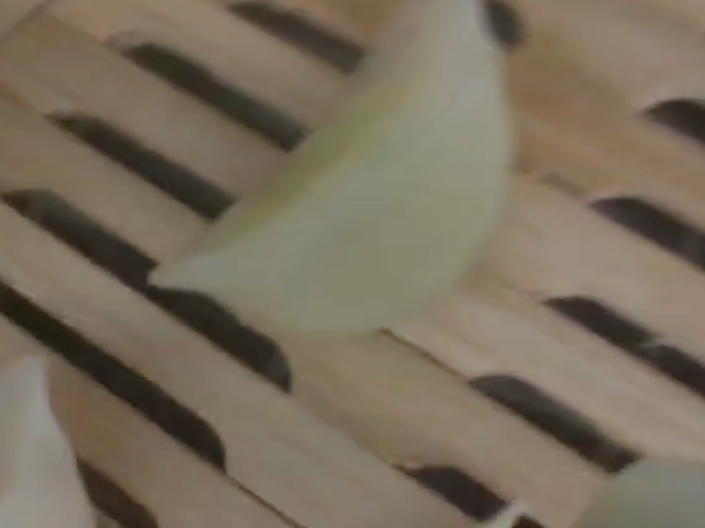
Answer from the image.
[request] Camera-to-point at x=182, y=320 range?
[reply] About 0.211 m.
[request] How far into the scene is the point at x=165, y=138, counting from the camera?
[reply] Maybe 0.214 m.
[request] Let me know the depth of the point at x=403, y=452.
[reply] About 0.198 m from the camera.
[request] Does the point at x=269, y=60 sit beyond the 0.1 m mark from the camera?
[reply] yes
